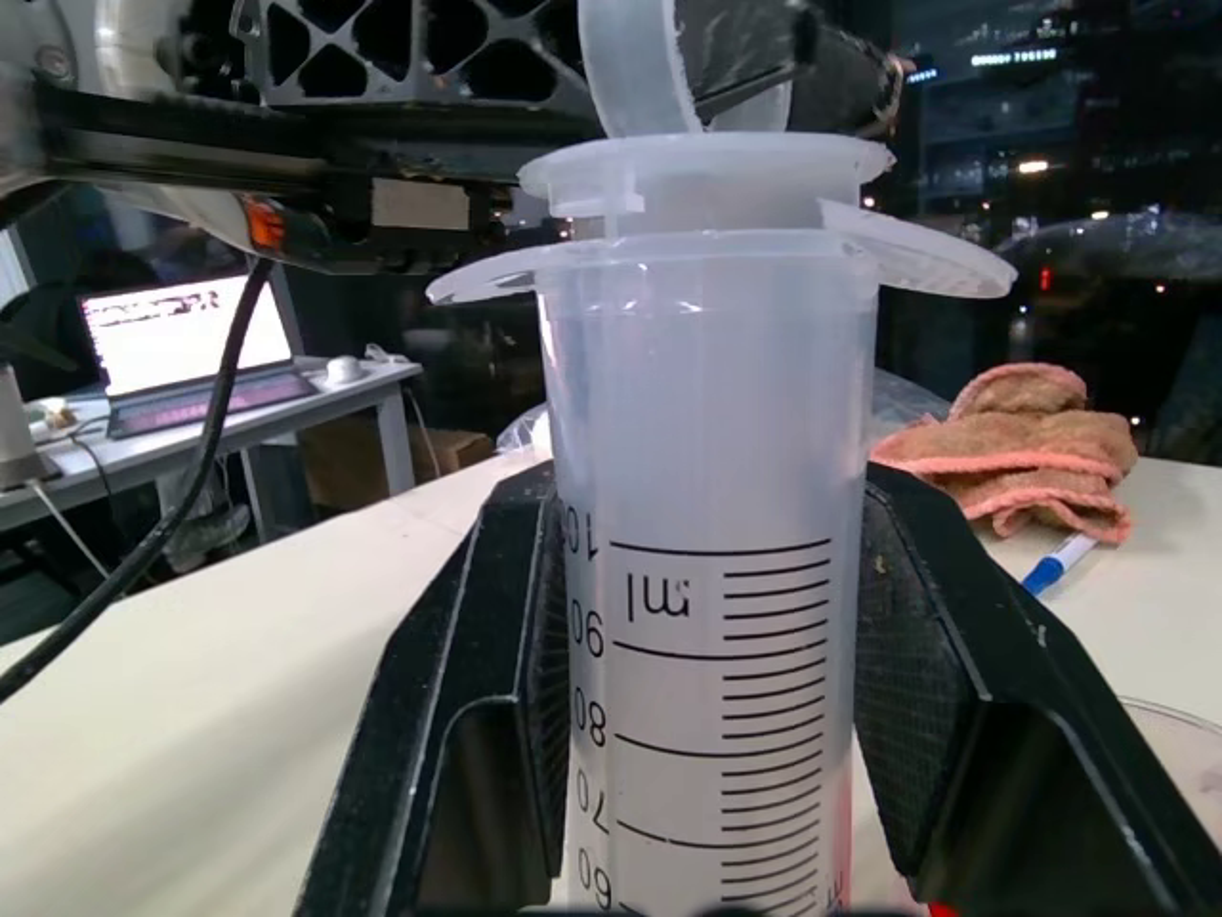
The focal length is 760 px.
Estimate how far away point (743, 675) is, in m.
0.071
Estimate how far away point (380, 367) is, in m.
1.171
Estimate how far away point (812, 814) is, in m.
0.076
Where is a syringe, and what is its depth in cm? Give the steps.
Pixel: (697, 554)
Edge pixels: (569, 851), (760, 133)
Span in pixels = √((760 - 569)² + (851 - 133)²) = 743 px
True span ≈ 7.4 cm
Depth = focal length × true span / span in pixels = 760 × 7.4 / 743 = 7.6 cm
